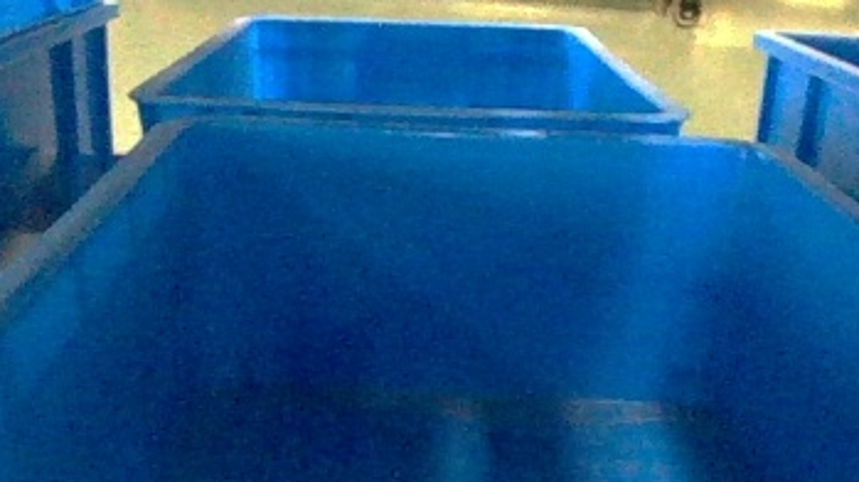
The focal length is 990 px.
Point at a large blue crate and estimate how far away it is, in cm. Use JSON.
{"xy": [449, 77], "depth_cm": 94.7}
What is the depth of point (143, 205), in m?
0.43
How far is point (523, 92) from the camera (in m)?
0.95
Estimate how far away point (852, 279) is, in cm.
39.8
